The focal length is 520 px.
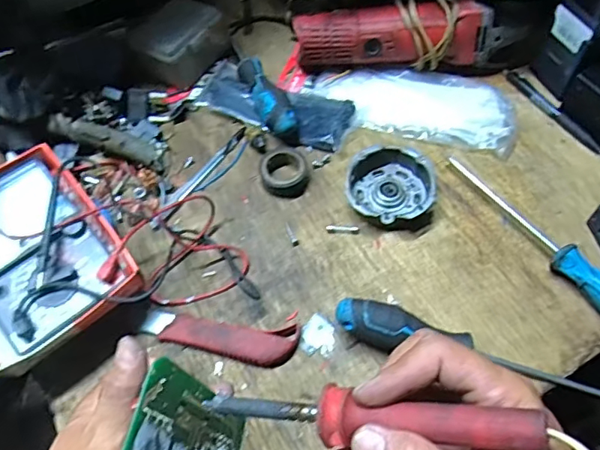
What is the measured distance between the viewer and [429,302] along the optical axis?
1.523ft

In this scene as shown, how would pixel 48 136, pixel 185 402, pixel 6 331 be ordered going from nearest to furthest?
pixel 185 402
pixel 6 331
pixel 48 136

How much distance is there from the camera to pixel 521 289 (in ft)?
1.524

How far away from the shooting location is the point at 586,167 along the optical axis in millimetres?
514

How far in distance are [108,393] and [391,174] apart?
33.6 cm

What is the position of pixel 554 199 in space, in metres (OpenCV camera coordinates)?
(0.250, -0.025, 0.505)

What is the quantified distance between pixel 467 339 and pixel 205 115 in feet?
1.204

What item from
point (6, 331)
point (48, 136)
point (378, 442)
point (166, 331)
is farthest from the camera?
point (48, 136)

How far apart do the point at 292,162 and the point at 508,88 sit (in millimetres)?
263

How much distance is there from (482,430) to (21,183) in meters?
0.422

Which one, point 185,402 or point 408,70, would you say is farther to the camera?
point 408,70

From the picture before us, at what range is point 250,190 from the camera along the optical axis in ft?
1.758

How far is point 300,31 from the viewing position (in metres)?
0.562

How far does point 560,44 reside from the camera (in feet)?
1.721

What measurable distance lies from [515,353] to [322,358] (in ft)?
0.538

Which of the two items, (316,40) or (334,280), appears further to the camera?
(316,40)

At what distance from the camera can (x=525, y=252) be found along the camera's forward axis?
1.581 ft

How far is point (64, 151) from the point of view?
53.5 cm

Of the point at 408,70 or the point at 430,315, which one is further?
the point at 408,70

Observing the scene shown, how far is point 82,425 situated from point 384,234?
30.2cm

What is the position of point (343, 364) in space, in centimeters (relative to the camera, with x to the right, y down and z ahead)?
(3.8, 11.9, 44.5)

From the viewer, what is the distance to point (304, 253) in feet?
1.629

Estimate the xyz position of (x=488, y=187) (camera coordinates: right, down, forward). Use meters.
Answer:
(0.183, -0.036, 0.499)
